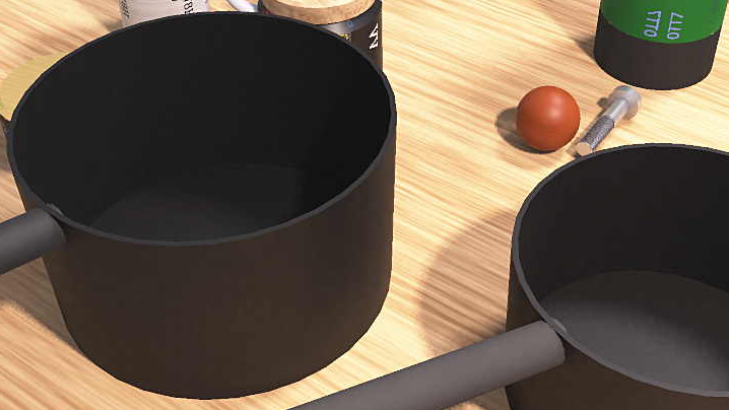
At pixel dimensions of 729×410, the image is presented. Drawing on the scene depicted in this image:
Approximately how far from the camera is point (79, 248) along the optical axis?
0.504 metres

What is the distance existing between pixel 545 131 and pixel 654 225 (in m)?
0.115

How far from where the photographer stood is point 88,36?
2.711ft

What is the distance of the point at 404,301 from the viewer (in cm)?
61.2

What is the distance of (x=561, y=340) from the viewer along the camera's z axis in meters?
0.467

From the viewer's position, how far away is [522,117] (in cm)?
69.3

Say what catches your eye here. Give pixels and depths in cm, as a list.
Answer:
- bolt (616, 111): 71.6 cm
- ball (547, 118): 68.3 cm
- pot (202, 171): 69.7 cm

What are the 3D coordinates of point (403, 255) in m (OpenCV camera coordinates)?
(0.023, 0.030, 0.641)

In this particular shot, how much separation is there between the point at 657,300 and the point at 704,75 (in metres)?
0.235

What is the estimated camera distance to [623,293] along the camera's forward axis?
0.608 metres

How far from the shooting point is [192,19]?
2.071 feet

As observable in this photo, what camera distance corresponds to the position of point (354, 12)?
635 mm

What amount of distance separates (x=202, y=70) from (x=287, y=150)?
0.250 feet

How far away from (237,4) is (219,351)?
13.87 inches

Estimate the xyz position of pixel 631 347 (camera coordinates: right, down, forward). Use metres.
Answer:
(0.145, 0.078, 0.578)
